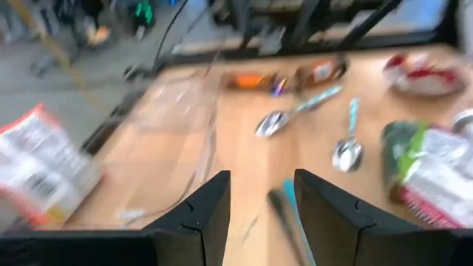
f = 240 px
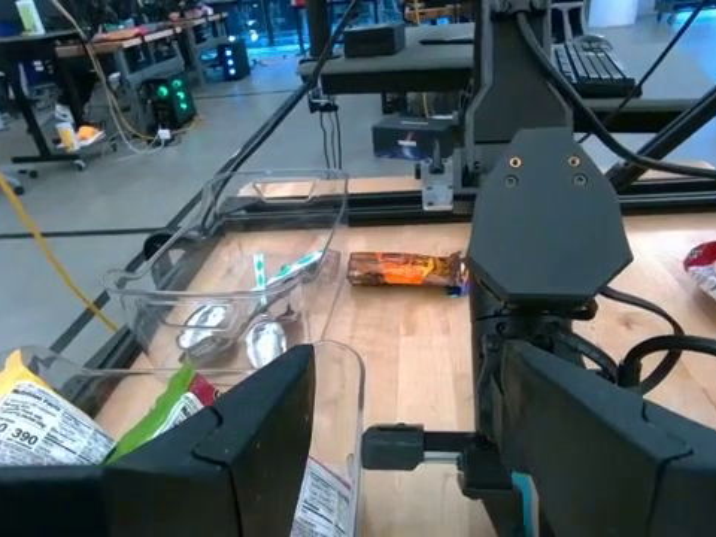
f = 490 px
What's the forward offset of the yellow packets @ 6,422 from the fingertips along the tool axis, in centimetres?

11.1

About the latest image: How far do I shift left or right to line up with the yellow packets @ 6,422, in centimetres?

19.6 to the left

